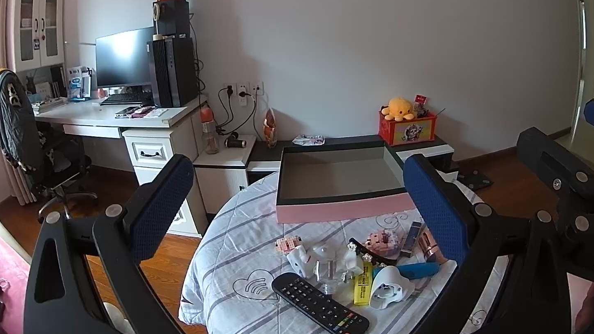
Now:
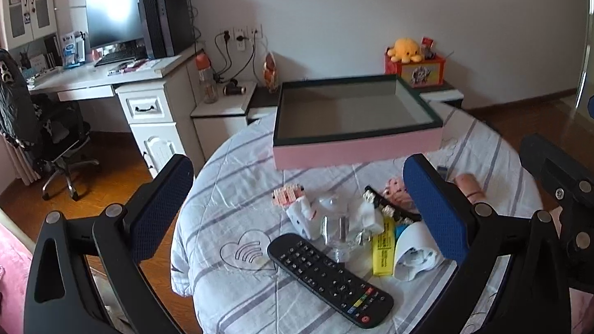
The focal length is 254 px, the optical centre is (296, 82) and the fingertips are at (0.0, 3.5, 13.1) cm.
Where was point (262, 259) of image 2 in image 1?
[267, 291]
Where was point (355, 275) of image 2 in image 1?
[340, 304]
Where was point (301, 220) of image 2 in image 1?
[299, 262]
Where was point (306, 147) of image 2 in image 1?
[303, 206]
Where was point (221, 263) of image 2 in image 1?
[234, 294]
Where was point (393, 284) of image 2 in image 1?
[369, 311]
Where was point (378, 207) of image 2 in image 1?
[359, 255]
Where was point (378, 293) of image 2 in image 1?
[357, 317]
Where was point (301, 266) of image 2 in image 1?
[298, 296]
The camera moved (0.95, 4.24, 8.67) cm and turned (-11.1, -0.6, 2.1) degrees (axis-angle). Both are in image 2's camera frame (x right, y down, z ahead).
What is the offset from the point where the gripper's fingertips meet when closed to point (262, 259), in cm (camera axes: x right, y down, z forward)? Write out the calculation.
In image 1: (267, 291)
Lens distortion: too large to triangulate
Depth by eye ≈ 23.0 cm
Right of the camera ≈ -3.7 cm
Down from the camera ≈ 19.6 cm
From the fingertips = (right, down, depth) − fingertips = (-3.7, 19.6, 23.0) − (0.0, 3.5, 13.1) = (-3.7, 16.1, 9.9) cm
Between the fingers? no
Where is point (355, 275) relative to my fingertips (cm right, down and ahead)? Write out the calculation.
In image 1: (340, 304)
Lens distortion: too large to triangulate
Depth by eye ≈ 19.3 cm
Right of the camera ≈ 5.9 cm
Down from the camera ≈ 19.2 cm
From the fingertips = (right, down, depth) − fingertips = (5.9, 19.2, 19.3) − (0.0, 3.5, 13.1) = (5.9, 15.7, 6.2) cm
Between the fingers? no
